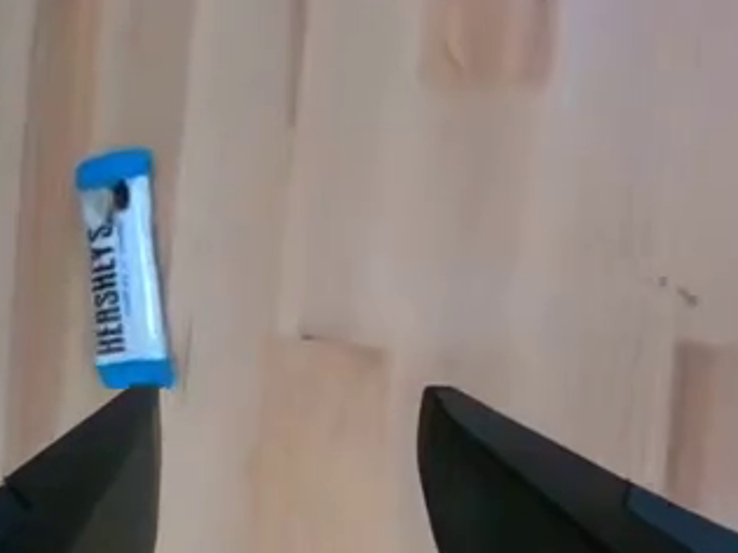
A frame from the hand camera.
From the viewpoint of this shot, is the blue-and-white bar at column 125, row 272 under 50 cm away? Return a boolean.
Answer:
true
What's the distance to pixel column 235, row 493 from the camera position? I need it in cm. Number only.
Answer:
28.5
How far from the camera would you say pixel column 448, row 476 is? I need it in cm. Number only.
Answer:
9.5
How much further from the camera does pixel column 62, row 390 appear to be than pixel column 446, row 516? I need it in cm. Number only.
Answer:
20.7
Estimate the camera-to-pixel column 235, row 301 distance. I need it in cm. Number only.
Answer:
29.0
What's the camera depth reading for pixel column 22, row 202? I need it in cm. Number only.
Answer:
31.4
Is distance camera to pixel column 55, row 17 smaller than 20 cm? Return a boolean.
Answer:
false
